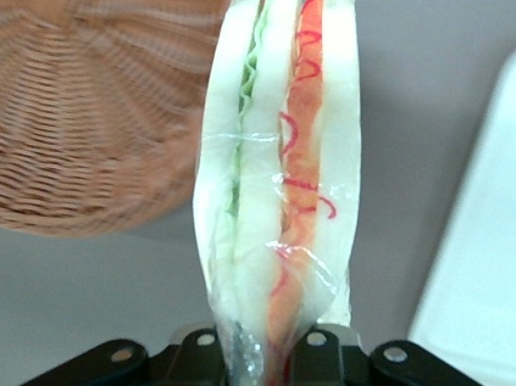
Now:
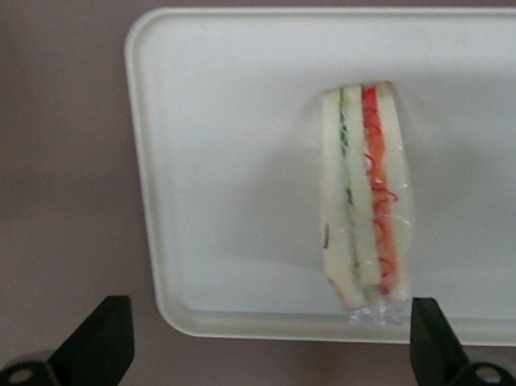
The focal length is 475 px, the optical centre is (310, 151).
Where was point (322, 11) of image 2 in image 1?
out of view
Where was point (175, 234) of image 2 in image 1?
[459, 270]
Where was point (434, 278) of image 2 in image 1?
out of view
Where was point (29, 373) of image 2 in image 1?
on the gripper
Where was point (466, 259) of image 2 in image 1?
out of view
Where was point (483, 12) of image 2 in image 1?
out of view
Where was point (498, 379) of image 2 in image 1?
on the gripper
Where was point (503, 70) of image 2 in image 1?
out of view
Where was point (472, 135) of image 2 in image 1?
out of view
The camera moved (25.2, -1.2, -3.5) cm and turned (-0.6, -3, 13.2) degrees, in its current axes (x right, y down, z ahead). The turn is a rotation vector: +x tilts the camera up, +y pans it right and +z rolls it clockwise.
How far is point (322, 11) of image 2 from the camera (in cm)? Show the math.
In image 1: out of view, so can't triangulate
Depth by eye: about 31.4 cm
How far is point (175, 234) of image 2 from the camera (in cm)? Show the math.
In image 1: (459, 270)
Lens distortion: small
Without the rotation = (459, 270) rotated by (0.6, 3, -13.2) degrees = (510, 226)
Disparity in x = 510 - 175 = 335 px
Pixels from centre = 510 - 310 = 200 px
Depth = (focal length * move right - pixels from centre * move ahead) / disparity = (475 * 25.2 - 200 * (-3.5)) / 335 = (11970 - (-700)) / 335 = 12670 / 335 = 37.8 cm
